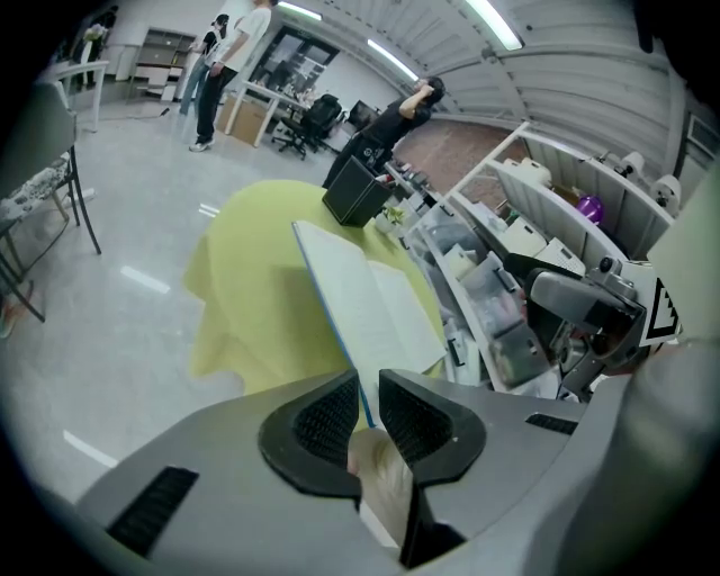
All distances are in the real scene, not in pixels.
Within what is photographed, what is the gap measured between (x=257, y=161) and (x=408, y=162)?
3288 mm

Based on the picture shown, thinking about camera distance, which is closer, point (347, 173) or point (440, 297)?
point (347, 173)

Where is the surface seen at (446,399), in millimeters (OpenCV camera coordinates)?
(35, 49, 62)

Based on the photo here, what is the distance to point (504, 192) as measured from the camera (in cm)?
129.4

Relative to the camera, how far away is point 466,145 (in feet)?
7.283

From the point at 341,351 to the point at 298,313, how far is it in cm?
6.4

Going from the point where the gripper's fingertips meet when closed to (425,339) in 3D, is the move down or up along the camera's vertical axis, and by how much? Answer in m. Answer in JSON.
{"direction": "down", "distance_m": 0.043}

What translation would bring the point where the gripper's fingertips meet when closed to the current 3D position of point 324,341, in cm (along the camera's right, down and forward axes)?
(-5.3, 0.6, 6.8)

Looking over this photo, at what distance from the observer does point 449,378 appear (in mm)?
884

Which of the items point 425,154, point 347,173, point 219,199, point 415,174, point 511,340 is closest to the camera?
point 347,173

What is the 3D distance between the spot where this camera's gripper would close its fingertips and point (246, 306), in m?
0.131

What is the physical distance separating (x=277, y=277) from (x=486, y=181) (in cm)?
264.3

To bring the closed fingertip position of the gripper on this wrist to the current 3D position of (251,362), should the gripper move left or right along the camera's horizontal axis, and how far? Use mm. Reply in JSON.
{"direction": "left", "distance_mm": 106}

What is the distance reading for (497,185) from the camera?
1.584 m

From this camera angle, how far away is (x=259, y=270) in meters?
0.172

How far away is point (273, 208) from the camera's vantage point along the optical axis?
243 millimetres

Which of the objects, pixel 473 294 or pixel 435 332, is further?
pixel 473 294

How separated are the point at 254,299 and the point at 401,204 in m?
2.298

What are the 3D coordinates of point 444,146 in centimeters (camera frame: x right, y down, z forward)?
(157.8, -279.6, 262.6)

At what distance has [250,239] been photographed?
18.5 centimetres

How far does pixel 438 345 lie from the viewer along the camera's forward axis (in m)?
0.314

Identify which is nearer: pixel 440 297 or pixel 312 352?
pixel 312 352

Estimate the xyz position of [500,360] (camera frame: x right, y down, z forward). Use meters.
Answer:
(0.669, 0.367, 0.677)

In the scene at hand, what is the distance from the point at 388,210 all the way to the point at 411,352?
0.369 meters

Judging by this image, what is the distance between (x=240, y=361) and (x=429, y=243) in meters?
1.452

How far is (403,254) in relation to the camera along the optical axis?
50.0 cm

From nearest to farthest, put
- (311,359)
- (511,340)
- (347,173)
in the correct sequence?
1. (311,359)
2. (347,173)
3. (511,340)
